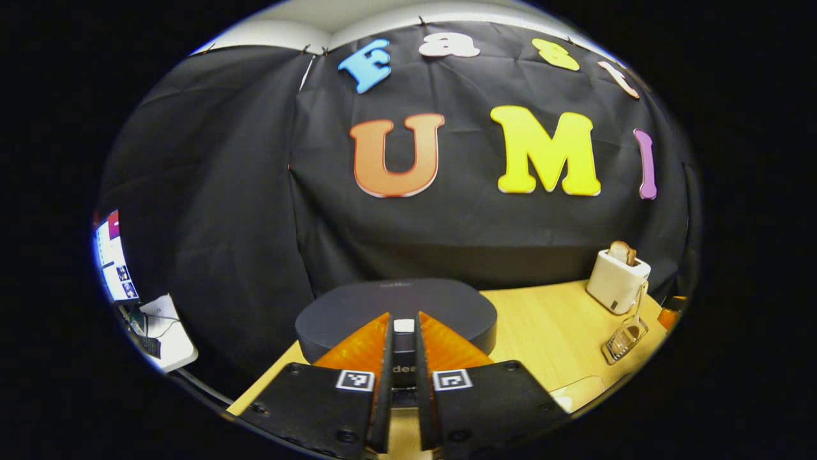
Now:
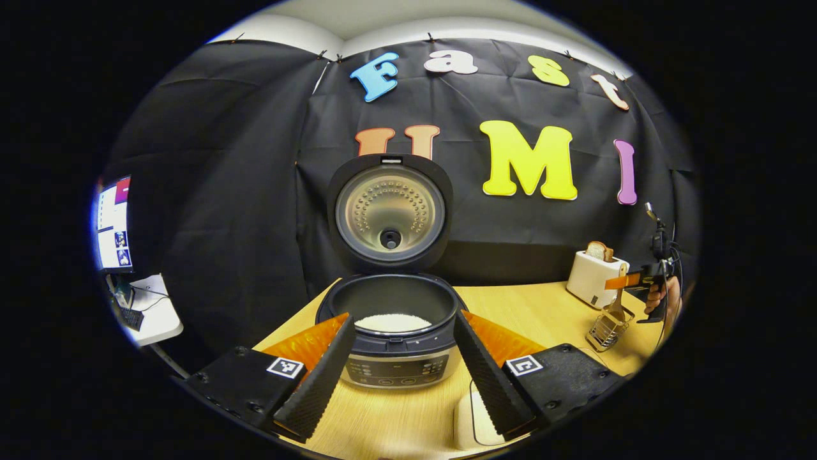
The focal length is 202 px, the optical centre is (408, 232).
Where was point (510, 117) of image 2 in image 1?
[523, 101]
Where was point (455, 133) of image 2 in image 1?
[462, 122]
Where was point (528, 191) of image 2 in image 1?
[549, 187]
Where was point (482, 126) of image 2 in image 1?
[493, 113]
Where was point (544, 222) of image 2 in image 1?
[565, 221]
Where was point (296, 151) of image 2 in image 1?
[287, 153]
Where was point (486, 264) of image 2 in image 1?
[503, 268]
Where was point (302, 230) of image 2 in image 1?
[304, 239]
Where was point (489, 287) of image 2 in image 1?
[507, 292]
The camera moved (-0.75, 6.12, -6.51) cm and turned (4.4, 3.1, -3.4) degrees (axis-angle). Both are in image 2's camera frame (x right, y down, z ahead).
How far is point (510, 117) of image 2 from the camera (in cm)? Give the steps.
Match in image 1: (523, 101)
Lens distortion: too large to triangulate
Depth by eye ≈ 50.1 cm
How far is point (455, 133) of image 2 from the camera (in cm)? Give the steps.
Match in image 1: (462, 122)
Lens distortion: too large to triangulate
Depth by eye ≈ 58.0 cm
